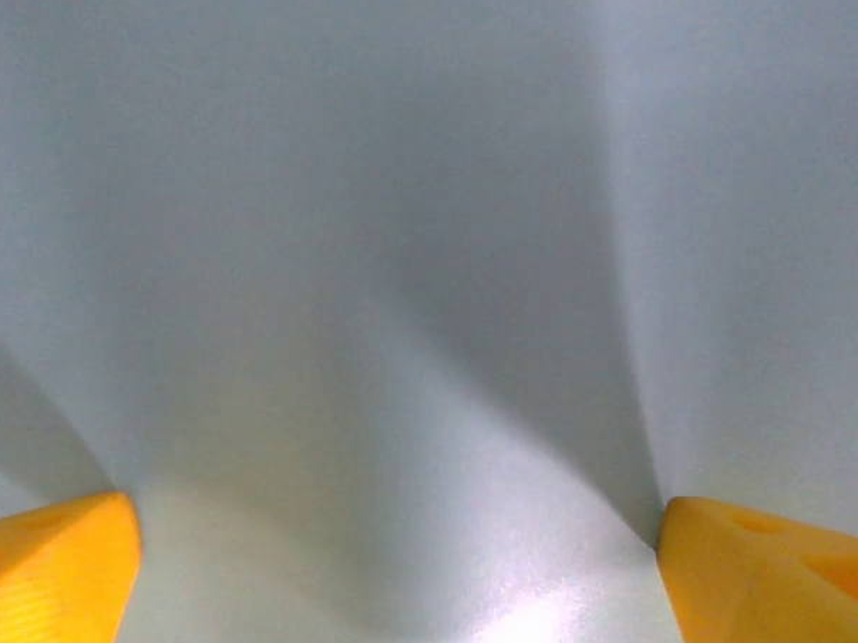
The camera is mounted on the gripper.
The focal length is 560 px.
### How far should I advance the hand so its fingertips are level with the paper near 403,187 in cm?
1.2 centimeters.

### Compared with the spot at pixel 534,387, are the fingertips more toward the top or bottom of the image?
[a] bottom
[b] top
a

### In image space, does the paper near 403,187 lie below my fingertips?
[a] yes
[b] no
b

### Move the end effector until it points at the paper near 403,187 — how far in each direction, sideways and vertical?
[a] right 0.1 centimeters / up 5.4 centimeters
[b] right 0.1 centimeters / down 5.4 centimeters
a

